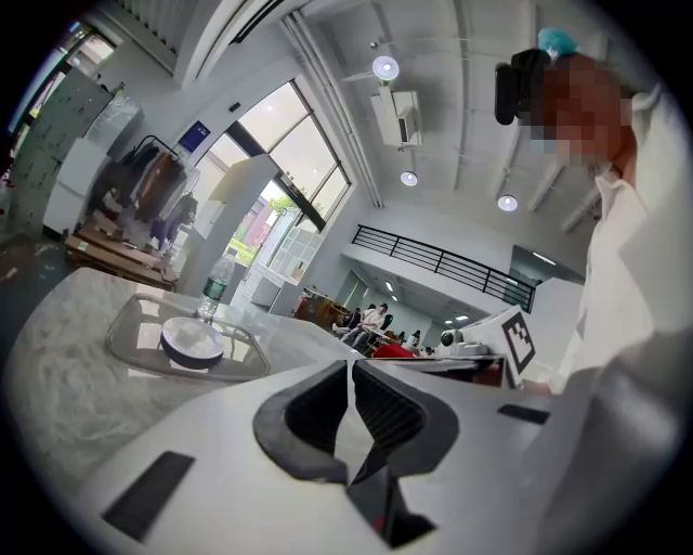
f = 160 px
### Which object lies further away from the lens, the spot at x=256, y=147 or the spot at x=374, y=236? Answer in a sentence.
Comparing how far the spot at x=256, y=147 and the spot at x=374, y=236 are from the camera, the farther is the spot at x=374, y=236.

### What's the depth to the spot at x=252, y=322? Answer in a sentence.
By my estimate, the spot at x=252, y=322 is 0.58 metres from the camera.

### Order the spot at x=433, y=152 and the spot at x=435, y=173 by distance to the camera: which is closest? Answer in a sentence.
The spot at x=433, y=152 and the spot at x=435, y=173 differ in depth, and the closer of them is the spot at x=433, y=152.

### Tell me the distance between the camera and the spot at x=319, y=344. Answer in a sentence.
The z-distance from the camera to the spot at x=319, y=344 is 0.78 metres.

### Can you tell how far the spot at x=331, y=235 is from the camera? Answer in a sentence.
The range from the camera to the spot at x=331, y=235 is 4.93 metres.

### The spot at x=319, y=344 from the spot at x=374, y=236, distance? Answer in a sentence.
As the crow flies, the spot at x=319, y=344 to the spot at x=374, y=236 is 5.28 metres.

